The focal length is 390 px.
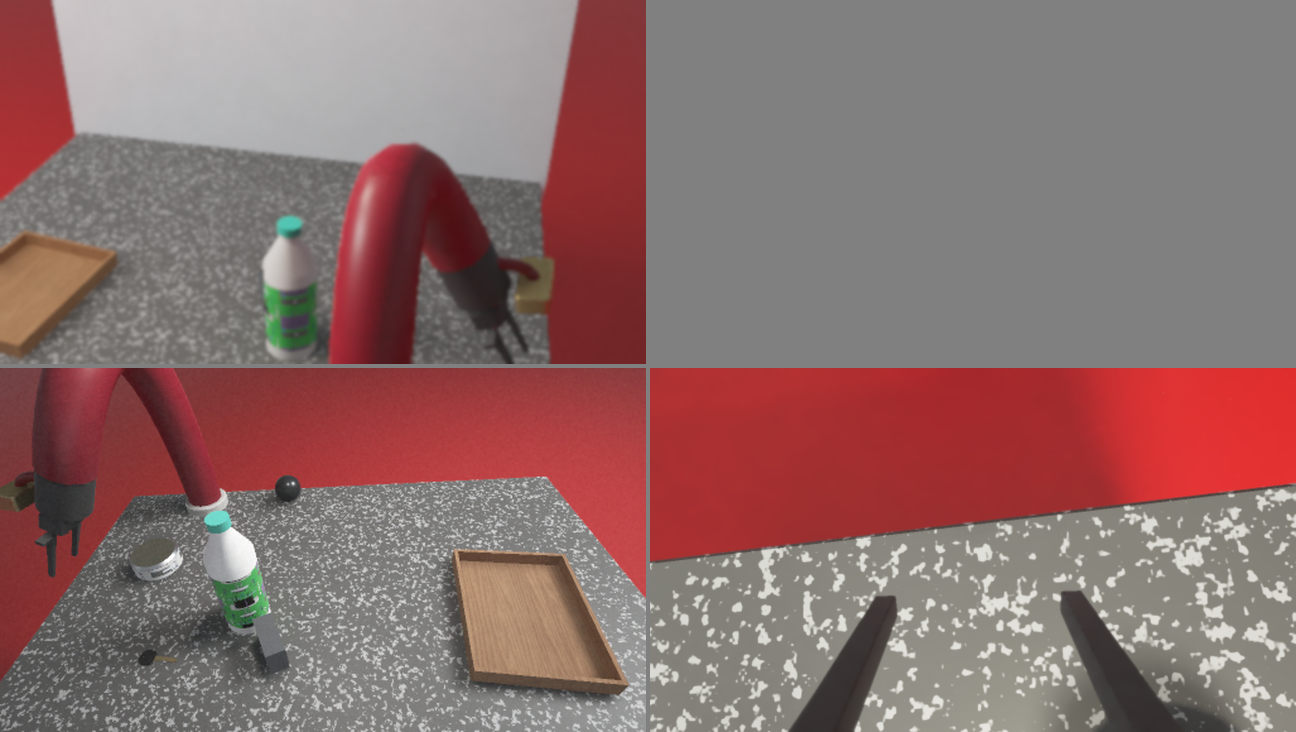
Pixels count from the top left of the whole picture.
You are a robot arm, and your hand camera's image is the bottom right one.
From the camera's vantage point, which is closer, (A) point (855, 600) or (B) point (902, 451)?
(A) point (855, 600)

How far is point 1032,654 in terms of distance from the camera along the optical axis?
0.588 ft

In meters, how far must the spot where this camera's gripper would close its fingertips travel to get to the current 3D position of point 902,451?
0.837

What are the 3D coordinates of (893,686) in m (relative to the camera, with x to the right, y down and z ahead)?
(-0.038, 0.064, 0.184)

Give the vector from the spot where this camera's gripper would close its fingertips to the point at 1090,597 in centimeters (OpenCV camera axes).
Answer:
(5.3, 0.6, 6.4)

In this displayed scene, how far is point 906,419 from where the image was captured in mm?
912

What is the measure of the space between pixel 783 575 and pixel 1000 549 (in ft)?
0.367

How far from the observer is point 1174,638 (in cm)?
17.3

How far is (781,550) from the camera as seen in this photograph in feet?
0.665

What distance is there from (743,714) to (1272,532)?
26.3 cm

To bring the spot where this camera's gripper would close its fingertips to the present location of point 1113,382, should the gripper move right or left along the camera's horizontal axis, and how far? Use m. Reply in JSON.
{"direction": "right", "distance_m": 0.311}

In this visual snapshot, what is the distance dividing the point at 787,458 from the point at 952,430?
401mm

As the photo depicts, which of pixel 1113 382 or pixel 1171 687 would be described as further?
pixel 1113 382

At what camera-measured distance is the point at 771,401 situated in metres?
0.964

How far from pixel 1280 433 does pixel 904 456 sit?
79.9 cm

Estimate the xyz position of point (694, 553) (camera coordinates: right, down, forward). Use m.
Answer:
(-0.658, 0.008, 0.920)

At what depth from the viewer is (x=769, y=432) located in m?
0.950

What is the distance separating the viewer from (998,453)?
2.858 feet

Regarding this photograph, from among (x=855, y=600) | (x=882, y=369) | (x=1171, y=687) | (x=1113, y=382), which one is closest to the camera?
(x=1171, y=687)

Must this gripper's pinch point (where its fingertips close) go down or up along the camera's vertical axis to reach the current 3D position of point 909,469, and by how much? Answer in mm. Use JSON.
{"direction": "up", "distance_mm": 199}

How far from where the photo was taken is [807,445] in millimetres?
931

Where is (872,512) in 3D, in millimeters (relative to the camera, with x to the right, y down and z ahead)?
(-227, -83, 883)

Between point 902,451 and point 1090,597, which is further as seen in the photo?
point 902,451

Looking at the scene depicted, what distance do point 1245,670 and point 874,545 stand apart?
0.583 feet

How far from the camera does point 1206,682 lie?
16.9cm

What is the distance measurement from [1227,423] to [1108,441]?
245 millimetres

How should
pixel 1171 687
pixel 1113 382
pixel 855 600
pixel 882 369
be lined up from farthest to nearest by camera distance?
pixel 882 369, pixel 1113 382, pixel 855 600, pixel 1171 687
